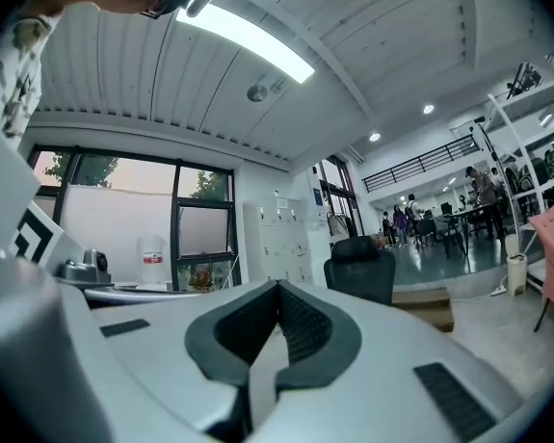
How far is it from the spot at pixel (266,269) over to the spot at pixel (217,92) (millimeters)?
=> 2186 millimeters.
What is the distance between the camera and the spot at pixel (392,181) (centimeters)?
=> 445.8 centimeters.
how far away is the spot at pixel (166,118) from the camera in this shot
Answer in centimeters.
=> 142.6 centimeters.
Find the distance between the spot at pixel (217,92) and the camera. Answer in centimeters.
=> 127.4 centimeters.
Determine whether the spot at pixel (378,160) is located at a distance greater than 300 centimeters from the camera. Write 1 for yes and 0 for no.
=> 1
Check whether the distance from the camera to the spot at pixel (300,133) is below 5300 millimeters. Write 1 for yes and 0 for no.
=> 1
